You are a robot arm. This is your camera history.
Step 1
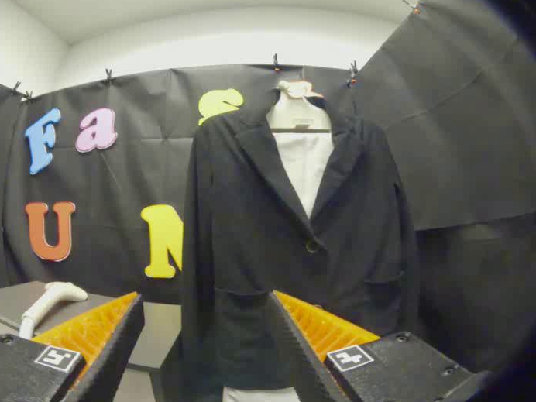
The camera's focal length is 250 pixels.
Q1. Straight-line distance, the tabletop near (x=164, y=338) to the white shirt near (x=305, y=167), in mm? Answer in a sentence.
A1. They're about 448 mm apart.

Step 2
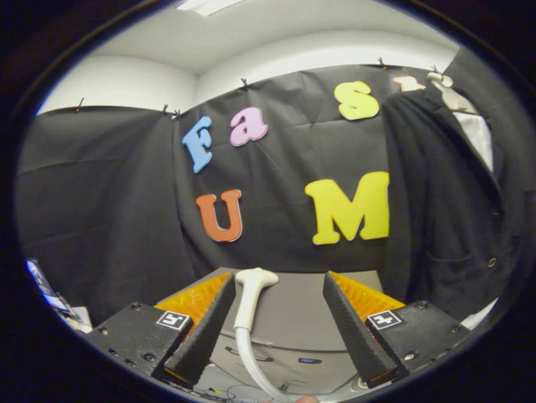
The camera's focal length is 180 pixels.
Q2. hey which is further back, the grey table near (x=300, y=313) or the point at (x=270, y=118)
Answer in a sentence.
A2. The point at (x=270, y=118) is the farther one.

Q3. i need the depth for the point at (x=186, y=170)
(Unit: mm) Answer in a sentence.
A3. The camera is 1039 mm from the point at (x=186, y=170).

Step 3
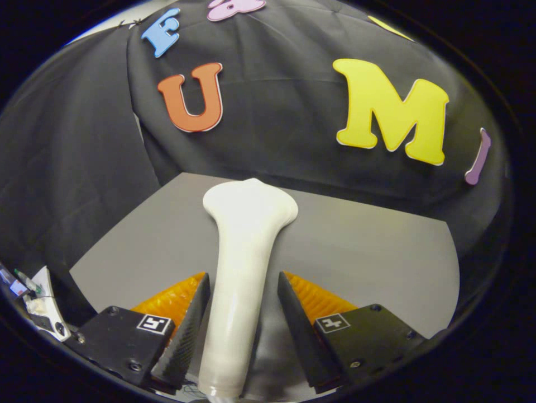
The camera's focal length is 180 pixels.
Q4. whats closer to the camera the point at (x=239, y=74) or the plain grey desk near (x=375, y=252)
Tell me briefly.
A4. The plain grey desk near (x=375, y=252), it seems.

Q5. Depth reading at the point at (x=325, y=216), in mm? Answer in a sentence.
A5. I'd say 247 mm.

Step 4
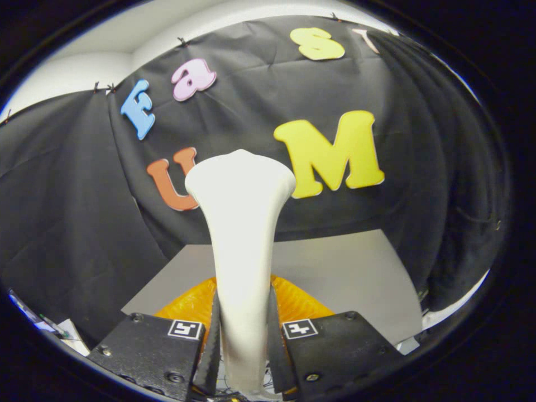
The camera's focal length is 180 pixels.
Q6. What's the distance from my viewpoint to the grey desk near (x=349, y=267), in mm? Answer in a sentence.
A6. I'd estimate 296 mm.

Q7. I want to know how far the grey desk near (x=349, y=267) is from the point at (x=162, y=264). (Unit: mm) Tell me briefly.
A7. ~1056 mm

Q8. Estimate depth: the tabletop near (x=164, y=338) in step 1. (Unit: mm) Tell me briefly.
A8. About 368 mm from the camera.

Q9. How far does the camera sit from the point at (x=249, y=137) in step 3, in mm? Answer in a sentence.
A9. It's roughly 540 mm from the lens.

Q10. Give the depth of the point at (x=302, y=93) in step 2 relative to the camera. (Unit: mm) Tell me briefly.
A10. 719 mm.

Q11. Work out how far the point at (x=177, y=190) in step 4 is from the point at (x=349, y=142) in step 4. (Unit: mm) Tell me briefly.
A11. About 744 mm.

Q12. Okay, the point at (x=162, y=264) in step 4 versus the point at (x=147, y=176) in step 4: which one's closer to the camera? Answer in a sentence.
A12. That's the point at (x=147, y=176) in step 4.

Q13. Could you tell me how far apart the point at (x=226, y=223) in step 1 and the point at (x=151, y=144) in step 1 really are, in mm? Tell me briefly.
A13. 661 mm

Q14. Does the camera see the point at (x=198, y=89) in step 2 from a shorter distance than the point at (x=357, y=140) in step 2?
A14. no

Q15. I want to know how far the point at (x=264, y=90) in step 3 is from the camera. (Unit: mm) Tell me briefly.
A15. 422 mm, roughly.

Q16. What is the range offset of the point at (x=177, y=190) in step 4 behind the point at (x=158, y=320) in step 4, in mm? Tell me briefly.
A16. Around 696 mm deeper.

